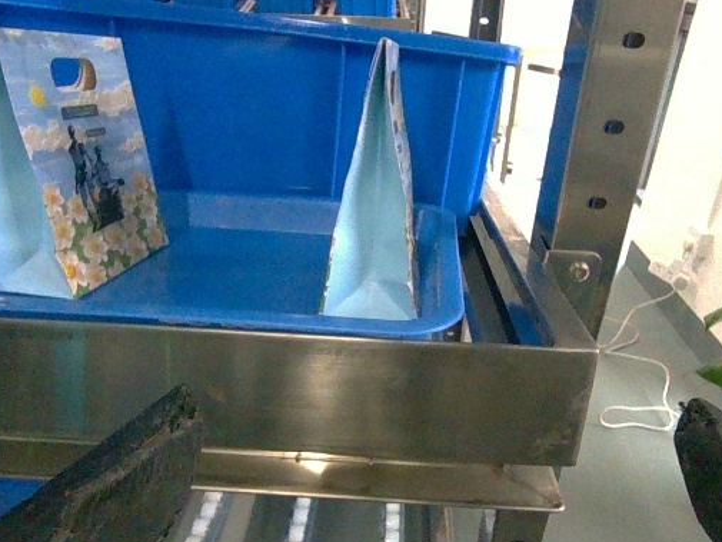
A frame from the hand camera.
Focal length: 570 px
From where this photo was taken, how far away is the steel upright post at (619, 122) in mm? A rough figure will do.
342 millimeters

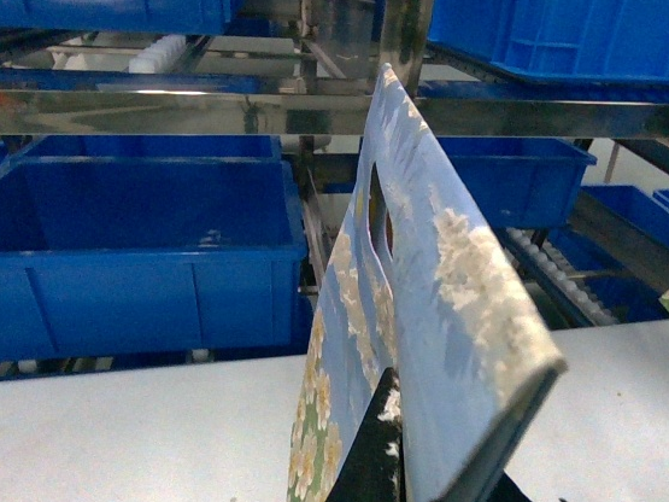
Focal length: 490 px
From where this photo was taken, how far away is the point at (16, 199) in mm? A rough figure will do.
810 millimeters

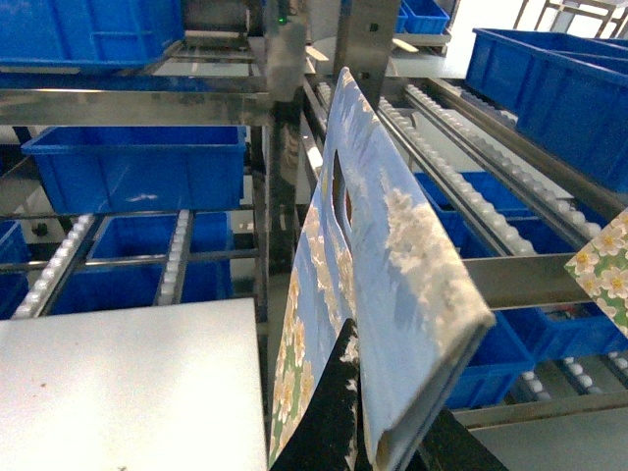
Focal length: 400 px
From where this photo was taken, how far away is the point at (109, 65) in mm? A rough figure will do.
414 millimeters

